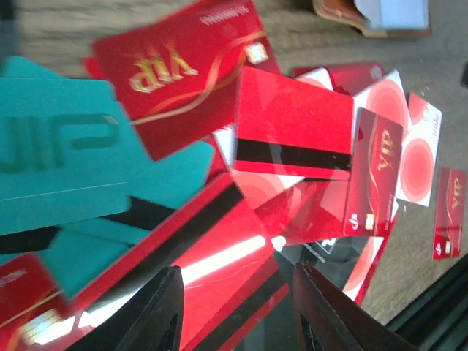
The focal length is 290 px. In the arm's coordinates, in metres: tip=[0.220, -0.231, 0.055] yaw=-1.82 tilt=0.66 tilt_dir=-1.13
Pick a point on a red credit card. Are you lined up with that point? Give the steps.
Red credit card: pixel (452, 183)
Going straight down, the gripper lands at: (188, 249)
Gap right in the image ~ 0.266 m
Gap up in the image ~ 0.021 m
Image right, in the arm's axes = (cos(yaw), sin(yaw)) = (cos(-1.82), sin(-1.82)) = (-0.247, -0.969)
Image up, in the arm's axes = (-sin(yaw), cos(yaw)) = (0.969, -0.247)
Move = gap right * image right + gap up * image up = 0.266 * (-0.247, -0.969) + 0.021 * (0.969, -0.247) = (-0.045, -0.263) m
Target = tip + move = (0.220, -0.231) + (-0.045, -0.263) = (0.175, -0.494) m
Distance to move = sqrt((-0.045)**2 + (-0.263)**2) = 0.267 m
Lined up (within 0.02 m)? 0.267 >= 0.02, so no
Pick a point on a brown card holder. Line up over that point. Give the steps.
Brown card holder: pixel (341, 11)
Going straight down, the gripper lands at: (188, 249)
Gap right in the image ~ 0.079 m
Gap up in the image ~ 0.120 m
Image right, in the arm's axes = (cos(yaw), sin(yaw)) = (cos(-1.82), sin(-1.82)) = (-0.247, -0.969)
Image up, in the arm's axes = (-sin(yaw), cos(yaw)) = (0.969, -0.247)
Move = gap right * image right + gap up * image up = 0.079 * (-0.247, -0.969) + 0.120 * (0.969, -0.247) = (0.097, -0.106) m
Target = tip + move = (0.220, -0.231) + (0.097, -0.106) = (0.317, -0.337) m
Distance to move = sqrt(0.097**2 + (-0.106)**2) = 0.144 m
Lined up before moving (within 0.02 m)? 0.144 >= 0.02, so no
